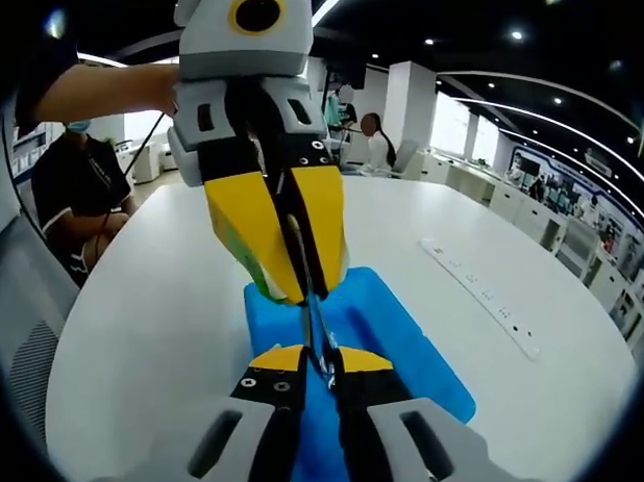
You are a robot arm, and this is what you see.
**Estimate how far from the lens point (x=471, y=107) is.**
Estimated at 385.2 centimeters.

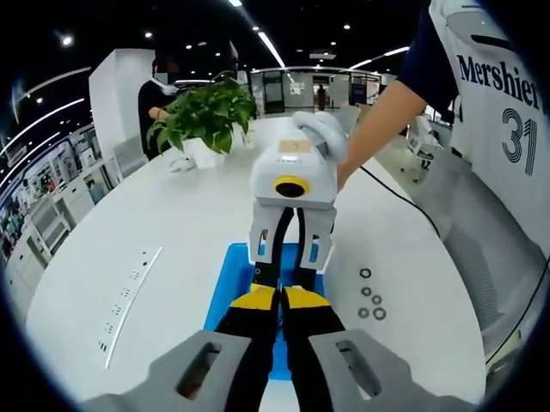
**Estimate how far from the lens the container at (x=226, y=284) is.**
Estimated at 20.5 centimeters.

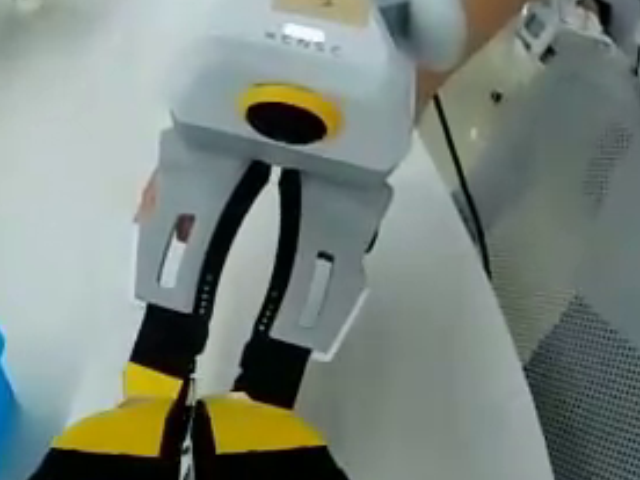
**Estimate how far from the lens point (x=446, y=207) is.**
Estimated at 38.7 centimeters.

